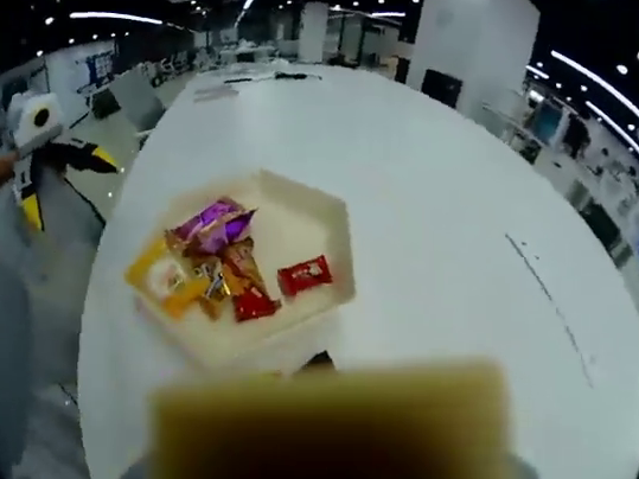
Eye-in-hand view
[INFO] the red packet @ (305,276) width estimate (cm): 2.4
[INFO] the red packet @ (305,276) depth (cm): 20.8
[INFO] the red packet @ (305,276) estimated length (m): 0.043
